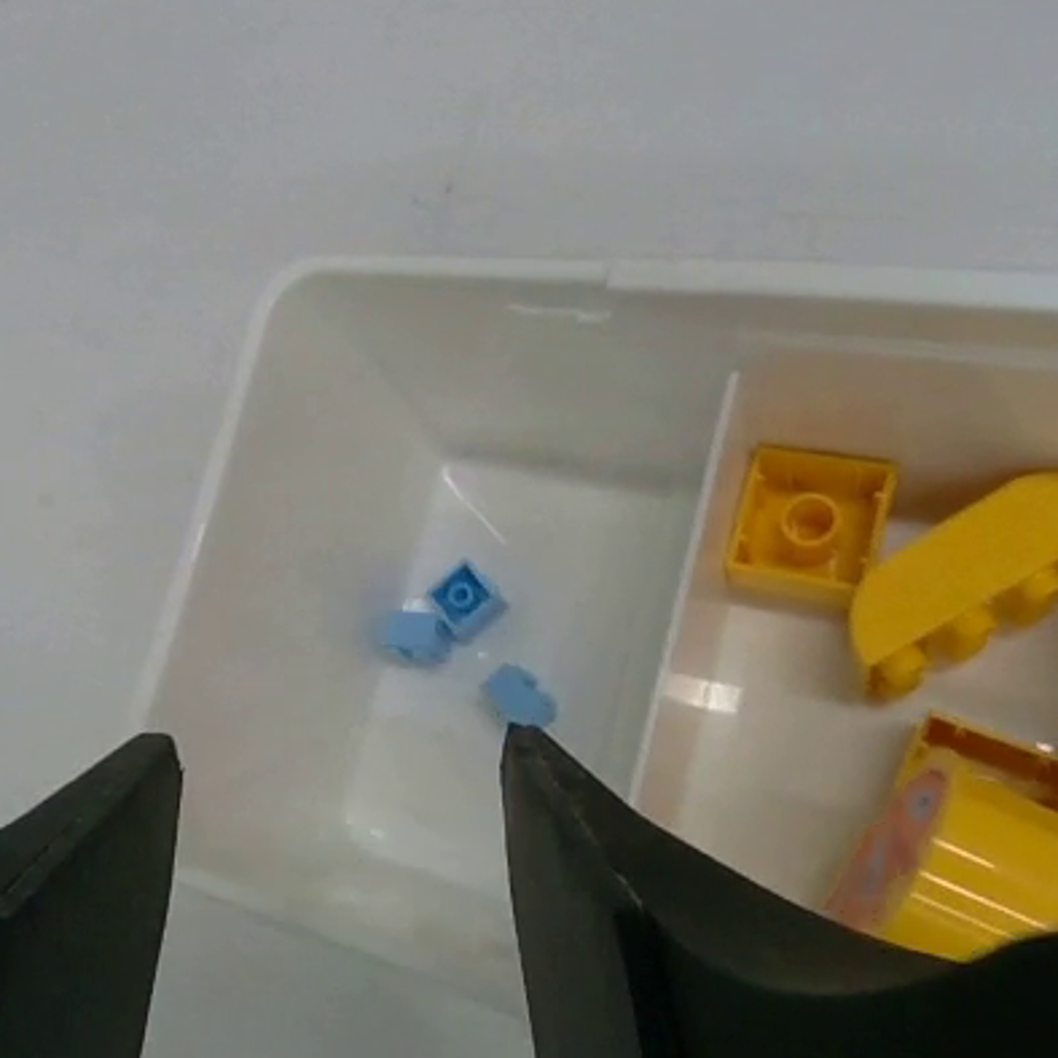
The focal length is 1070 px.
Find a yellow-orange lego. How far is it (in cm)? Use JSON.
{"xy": [814, 508], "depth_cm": 24.9}
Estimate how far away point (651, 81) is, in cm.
32.5
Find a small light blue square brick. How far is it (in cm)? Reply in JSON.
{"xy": [414, 635], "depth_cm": 29.7}
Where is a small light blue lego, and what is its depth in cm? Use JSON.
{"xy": [468, 602], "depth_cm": 29.5}
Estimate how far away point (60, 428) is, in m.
0.39
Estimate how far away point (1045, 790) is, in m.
0.22
